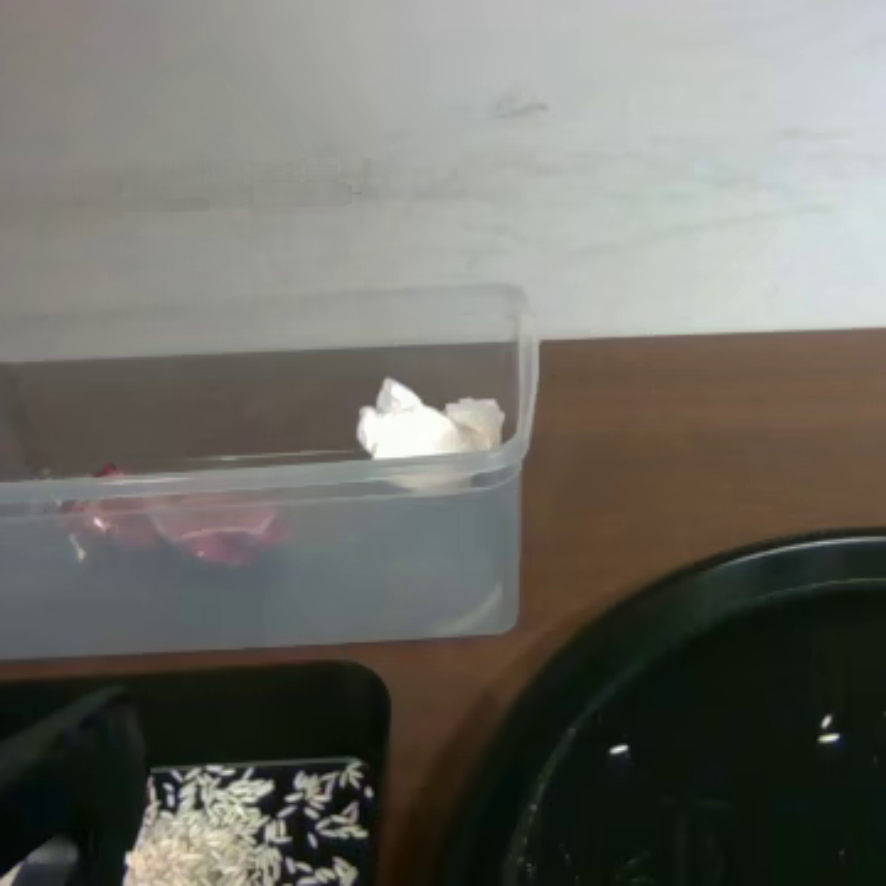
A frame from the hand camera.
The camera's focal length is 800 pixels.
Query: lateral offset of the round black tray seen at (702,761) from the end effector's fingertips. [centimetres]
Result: Right 5.9 centimetres
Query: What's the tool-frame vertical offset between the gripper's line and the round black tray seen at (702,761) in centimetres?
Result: Down 15.4 centimetres
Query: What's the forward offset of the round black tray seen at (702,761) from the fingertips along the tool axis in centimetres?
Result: 13.5 centimetres
